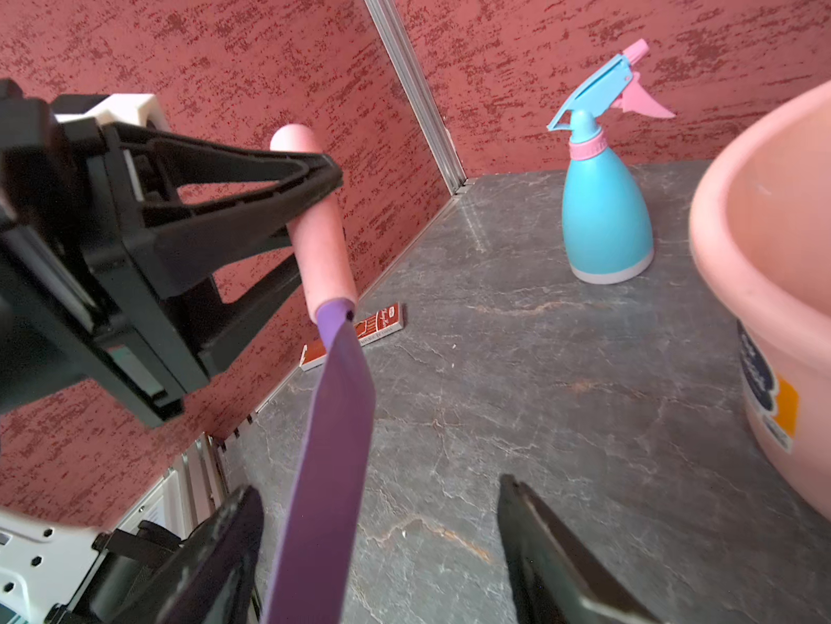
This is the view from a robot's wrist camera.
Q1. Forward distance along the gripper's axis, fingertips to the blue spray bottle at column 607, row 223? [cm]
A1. 29.4 cm

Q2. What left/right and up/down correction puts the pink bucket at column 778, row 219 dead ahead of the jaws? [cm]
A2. Right: 22.3 cm / up: 3.9 cm

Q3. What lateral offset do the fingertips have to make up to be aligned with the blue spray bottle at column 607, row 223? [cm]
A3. Right: 23.3 cm

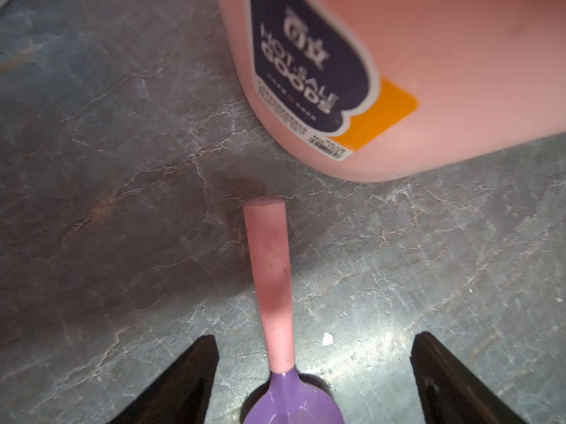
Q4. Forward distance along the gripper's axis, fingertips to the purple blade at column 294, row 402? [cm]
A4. 2.5 cm

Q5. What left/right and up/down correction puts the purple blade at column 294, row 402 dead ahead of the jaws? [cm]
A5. Left: 1.3 cm / down: 8.9 cm

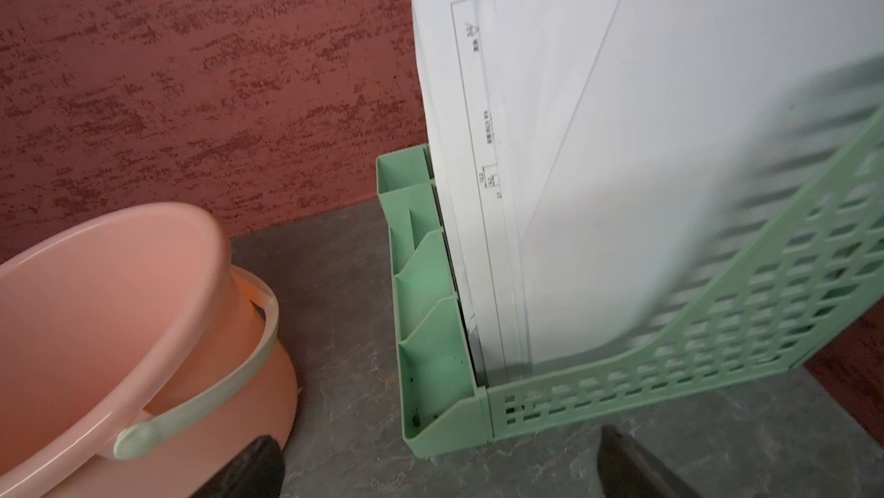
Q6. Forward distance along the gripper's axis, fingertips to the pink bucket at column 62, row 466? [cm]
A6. 3.2 cm

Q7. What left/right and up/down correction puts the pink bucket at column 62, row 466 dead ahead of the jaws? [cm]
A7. Left: 16.5 cm / down: 5.4 cm

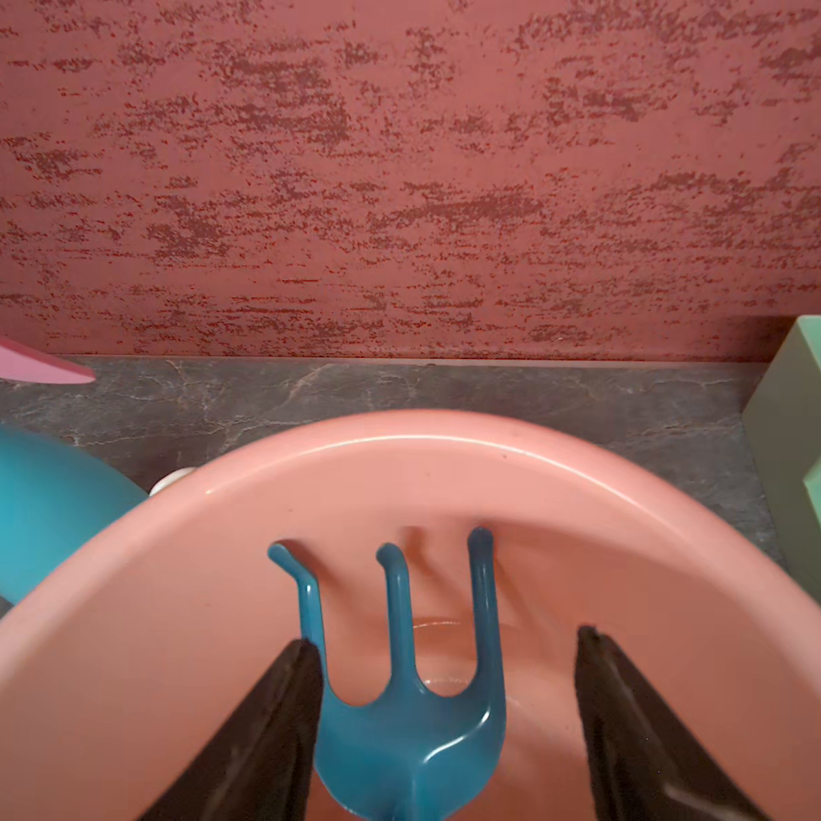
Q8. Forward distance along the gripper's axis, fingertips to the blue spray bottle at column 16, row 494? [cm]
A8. 11.9 cm

